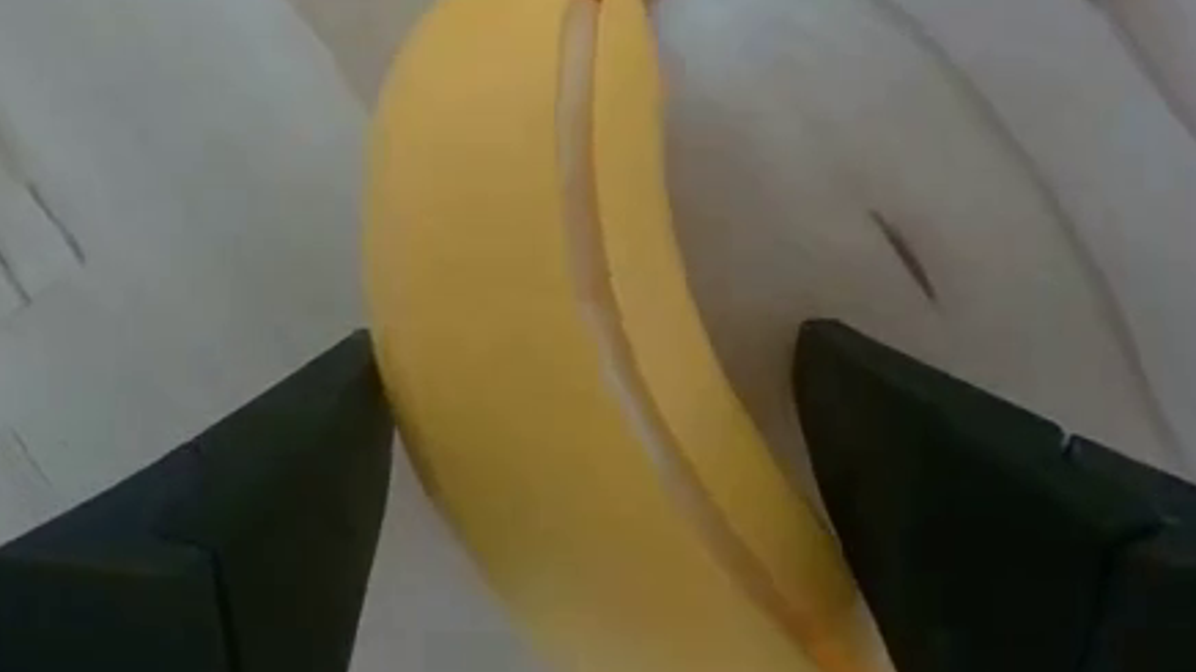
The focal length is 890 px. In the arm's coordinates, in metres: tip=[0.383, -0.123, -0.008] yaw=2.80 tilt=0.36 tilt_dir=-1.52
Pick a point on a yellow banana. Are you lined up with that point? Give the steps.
Yellow banana: at (539, 311)
Spot straight below the gripper: (599, 357)
Error right in the picture ≈ -0.005 m
Error up in the picture ≈ 0.009 m
Picture right, in the arm's axes = (cos(yaw), sin(yaw)) = (cos(2.80), sin(2.80)) = (-0.942, 0.335)
Picture up, in the arm's axes = (-sin(yaw), cos(yaw)) = (-0.335, -0.942)
Move = error right × picture right + error up × picture up = -0.005 × (-0.942, 0.335) + 0.009 × (-0.335, -0.942) = (0.002, -0.010) m
New position = tip + move = (0.383, -0.123) + (0.002, -0.010) = (0.385, -0.133) m
Length of the move = √(0.002² + (-0.010)²) = 0.010 m
Lined up (within 0.02 m)? 0.010 < 0.02, so yes
